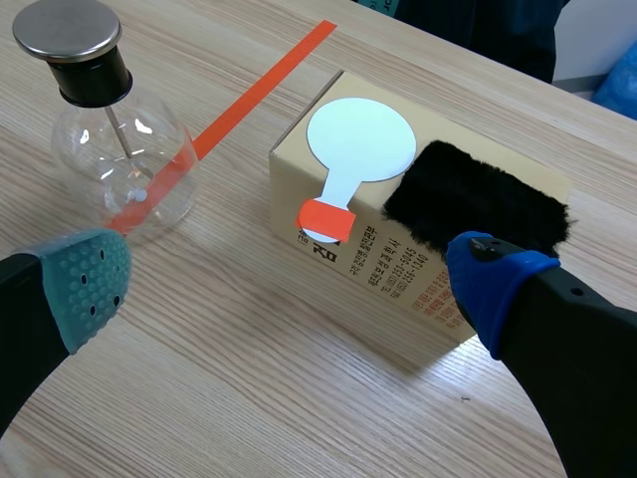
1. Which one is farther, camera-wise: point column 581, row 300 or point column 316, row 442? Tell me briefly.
Farther: point column 316, row 442
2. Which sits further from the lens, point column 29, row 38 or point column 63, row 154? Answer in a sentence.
Point column 63, row 154 is further.
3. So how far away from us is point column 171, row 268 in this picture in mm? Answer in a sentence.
Its depth is about 312 mm.
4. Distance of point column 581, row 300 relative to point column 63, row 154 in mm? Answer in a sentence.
It's about 291 mm.
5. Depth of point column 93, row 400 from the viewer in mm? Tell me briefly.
Roughly 263 mm from the viewpoint.
